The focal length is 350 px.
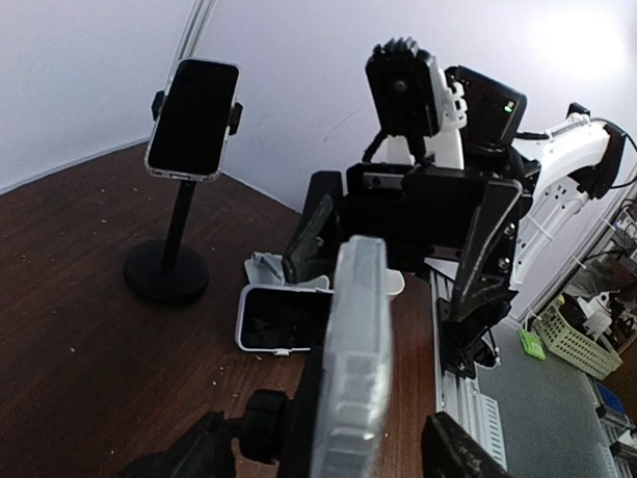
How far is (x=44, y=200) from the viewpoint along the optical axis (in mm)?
412

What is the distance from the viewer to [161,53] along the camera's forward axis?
0.627 metres

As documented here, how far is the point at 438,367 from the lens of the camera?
50.1cm

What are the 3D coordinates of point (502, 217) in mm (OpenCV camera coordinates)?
(89, -11, 153)

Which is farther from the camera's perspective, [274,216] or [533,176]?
[274,216]

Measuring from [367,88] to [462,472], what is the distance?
0.689 meters

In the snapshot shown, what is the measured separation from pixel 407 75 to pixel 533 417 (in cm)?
60.4

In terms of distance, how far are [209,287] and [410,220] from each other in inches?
12.18

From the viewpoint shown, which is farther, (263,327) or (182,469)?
(263,327)

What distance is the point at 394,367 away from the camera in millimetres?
463

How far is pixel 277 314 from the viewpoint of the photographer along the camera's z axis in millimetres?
378

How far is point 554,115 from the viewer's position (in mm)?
565

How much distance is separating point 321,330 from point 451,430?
342mm

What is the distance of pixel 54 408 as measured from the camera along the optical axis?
22.0 cm

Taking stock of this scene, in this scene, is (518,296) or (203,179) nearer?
(203,179)

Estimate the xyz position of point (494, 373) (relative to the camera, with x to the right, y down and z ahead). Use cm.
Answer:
(31.4, 23.9, 53.9)

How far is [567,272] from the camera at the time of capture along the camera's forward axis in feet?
2.198

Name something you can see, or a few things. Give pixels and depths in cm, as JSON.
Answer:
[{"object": "phone", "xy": [355, 354], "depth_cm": 5.5}]
